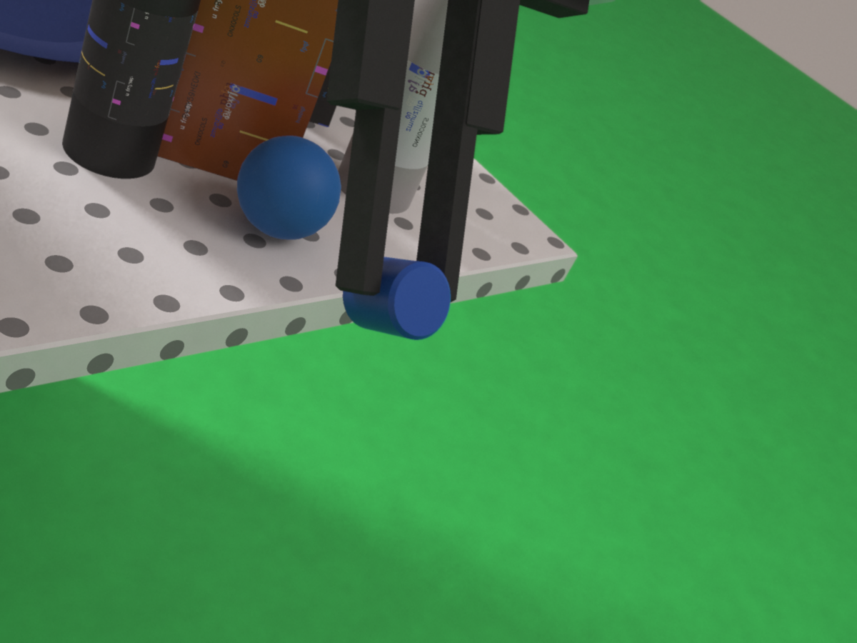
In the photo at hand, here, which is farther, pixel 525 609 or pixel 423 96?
pixel 525 609

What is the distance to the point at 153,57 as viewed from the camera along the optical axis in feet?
2.03

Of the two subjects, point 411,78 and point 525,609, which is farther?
point 525,609

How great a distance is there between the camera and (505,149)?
2921 mm

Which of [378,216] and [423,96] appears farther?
[423,96]

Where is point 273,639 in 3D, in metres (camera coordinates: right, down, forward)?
(-0.208, 0.426, 1.393)

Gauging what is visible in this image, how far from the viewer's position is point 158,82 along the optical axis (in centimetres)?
63.4

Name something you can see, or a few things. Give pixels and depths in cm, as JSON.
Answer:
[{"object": "cylinder", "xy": [403, 301], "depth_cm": 33.3}]

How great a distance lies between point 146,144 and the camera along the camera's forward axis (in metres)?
0.66

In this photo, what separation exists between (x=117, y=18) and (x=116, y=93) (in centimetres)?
4.6

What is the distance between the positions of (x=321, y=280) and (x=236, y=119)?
0.410 ft

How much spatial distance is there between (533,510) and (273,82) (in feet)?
4.11

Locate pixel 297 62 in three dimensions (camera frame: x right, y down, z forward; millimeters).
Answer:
(-84, -167, 669)

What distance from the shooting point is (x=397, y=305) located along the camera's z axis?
0.33 meters

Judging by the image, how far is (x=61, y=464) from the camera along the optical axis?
148.1 centimetres

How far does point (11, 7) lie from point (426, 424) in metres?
1.20

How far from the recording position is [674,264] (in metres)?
2.77

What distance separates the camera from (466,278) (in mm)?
748
